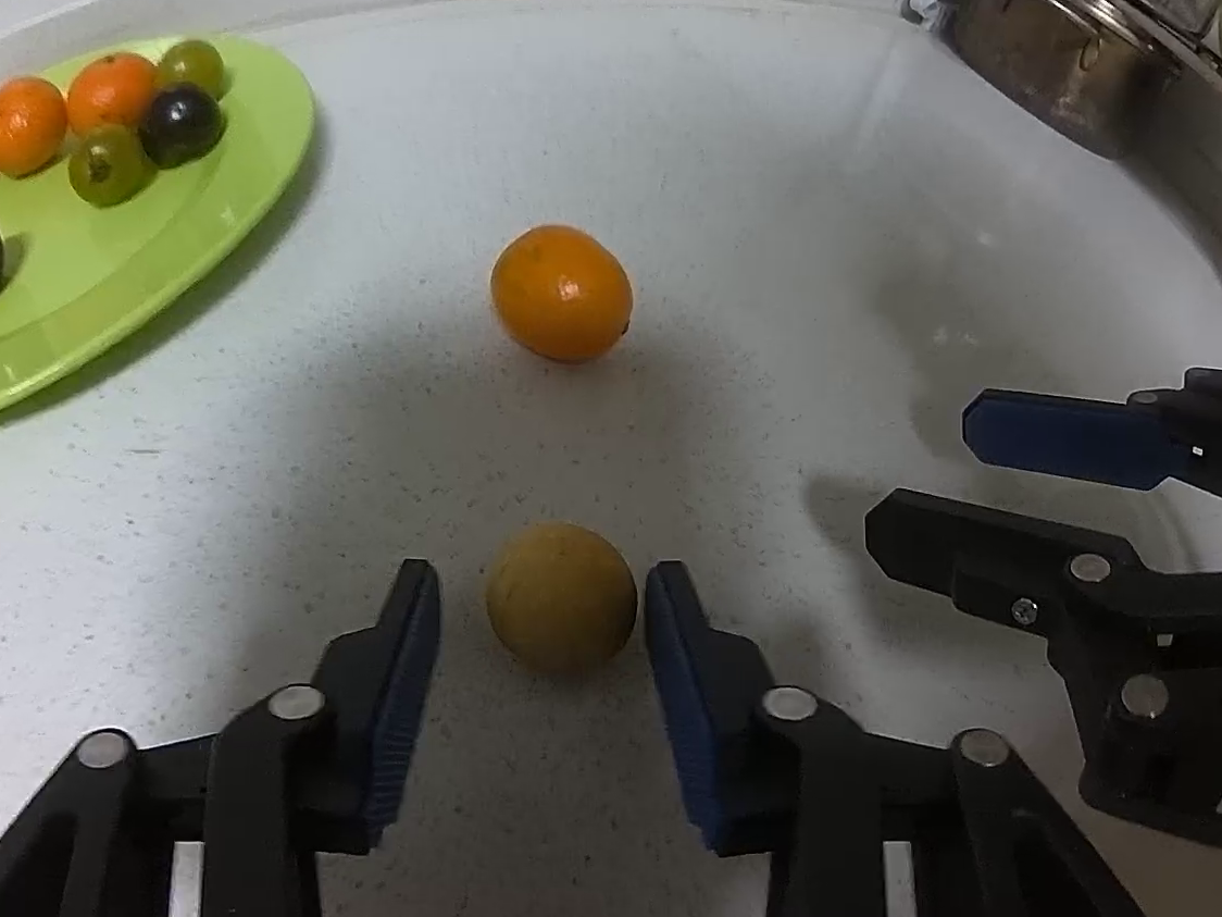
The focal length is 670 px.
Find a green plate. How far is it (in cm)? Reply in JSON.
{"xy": [147, 251], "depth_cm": 16.9}
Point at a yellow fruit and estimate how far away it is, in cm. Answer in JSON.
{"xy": [558, 591], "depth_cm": 11.1}
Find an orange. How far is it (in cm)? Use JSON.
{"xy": [563, 296], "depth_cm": 15.1}
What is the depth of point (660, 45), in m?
0.30
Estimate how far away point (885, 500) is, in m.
0.11
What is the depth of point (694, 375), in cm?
17.1
